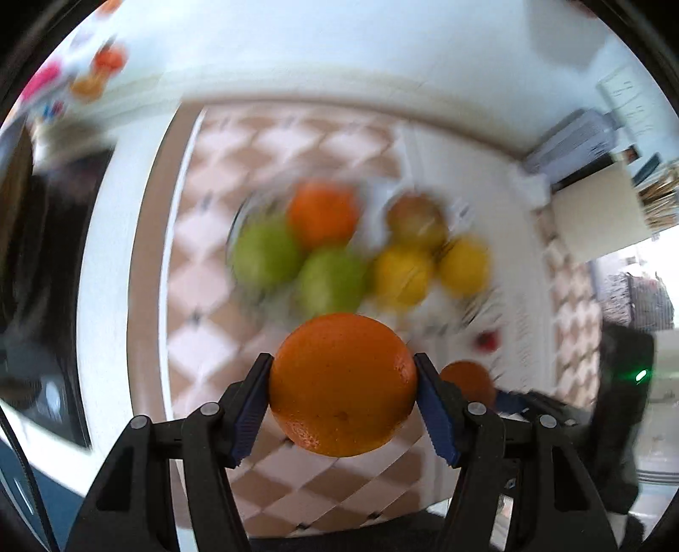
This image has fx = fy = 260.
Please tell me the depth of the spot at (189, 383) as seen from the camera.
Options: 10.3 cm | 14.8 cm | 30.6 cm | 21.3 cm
21.3 cm
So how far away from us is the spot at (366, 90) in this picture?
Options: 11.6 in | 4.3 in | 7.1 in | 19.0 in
11.6 in
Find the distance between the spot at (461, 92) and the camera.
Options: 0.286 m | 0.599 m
0.286 m
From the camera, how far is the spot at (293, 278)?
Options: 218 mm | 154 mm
218 mm
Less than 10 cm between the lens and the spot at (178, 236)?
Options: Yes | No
No
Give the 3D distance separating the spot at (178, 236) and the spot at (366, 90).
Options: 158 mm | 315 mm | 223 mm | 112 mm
315 mm
